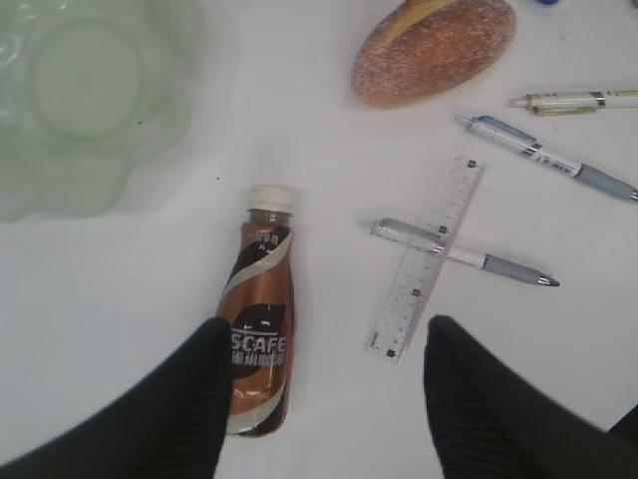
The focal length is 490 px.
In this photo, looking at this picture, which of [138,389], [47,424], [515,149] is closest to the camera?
[138,389]

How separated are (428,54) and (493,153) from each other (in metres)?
0.098

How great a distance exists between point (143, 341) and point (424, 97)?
0.276 metres

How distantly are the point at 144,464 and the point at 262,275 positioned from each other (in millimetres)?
260

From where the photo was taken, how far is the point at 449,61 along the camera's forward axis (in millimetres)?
306

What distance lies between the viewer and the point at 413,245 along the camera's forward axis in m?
0.361

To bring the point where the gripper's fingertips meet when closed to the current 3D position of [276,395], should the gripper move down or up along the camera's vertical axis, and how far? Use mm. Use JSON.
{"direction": "down", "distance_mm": 81}

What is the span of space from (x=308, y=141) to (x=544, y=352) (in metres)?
0.233

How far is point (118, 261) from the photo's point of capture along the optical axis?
381mm

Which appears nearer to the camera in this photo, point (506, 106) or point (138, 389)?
point (138, 389)

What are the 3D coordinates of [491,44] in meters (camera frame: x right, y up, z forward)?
(0.108, 0.112, 0.310)

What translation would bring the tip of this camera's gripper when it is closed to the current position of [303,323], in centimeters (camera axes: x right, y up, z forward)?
(-1.5, -4.4, 25.1)

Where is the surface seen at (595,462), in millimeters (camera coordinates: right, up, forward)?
(35, -31, 64)

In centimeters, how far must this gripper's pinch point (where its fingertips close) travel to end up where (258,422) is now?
22.3

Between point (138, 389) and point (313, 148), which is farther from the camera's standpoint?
point (313, 148)

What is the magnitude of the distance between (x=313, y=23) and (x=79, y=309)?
283 millimetres

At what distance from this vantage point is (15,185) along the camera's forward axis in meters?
0.351

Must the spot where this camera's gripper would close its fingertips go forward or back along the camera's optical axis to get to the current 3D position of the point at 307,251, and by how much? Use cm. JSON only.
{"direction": "forward", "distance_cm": 25.0}

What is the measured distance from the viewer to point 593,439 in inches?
2.75

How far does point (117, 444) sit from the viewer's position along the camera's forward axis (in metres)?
0.069

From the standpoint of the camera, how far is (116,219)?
0.381m

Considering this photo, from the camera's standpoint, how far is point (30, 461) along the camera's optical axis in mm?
65

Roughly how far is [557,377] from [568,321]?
41mm

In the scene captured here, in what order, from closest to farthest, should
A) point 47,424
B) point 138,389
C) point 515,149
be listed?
point 138,389, point 515,149, point 47,424

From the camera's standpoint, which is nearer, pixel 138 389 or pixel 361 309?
pixel 138 389

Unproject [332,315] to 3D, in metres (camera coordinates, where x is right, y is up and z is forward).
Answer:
(0.009, -0.070, 0.370)

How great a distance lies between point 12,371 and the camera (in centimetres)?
38.7
